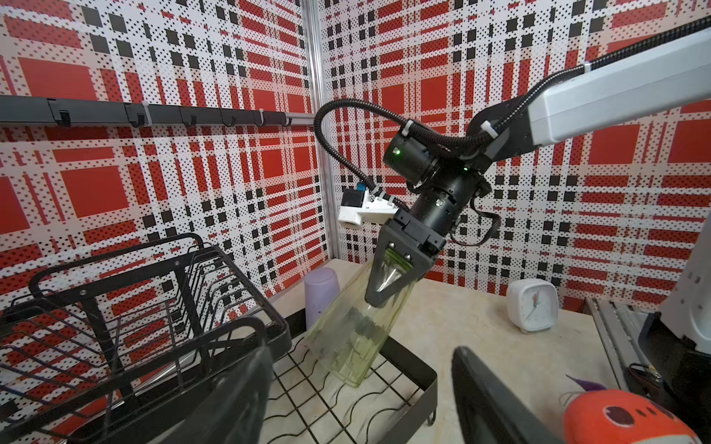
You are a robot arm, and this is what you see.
[request] How close are the fingertips to the lilac tumbler, distance-wise in cm?
[reply] 37.0 cm
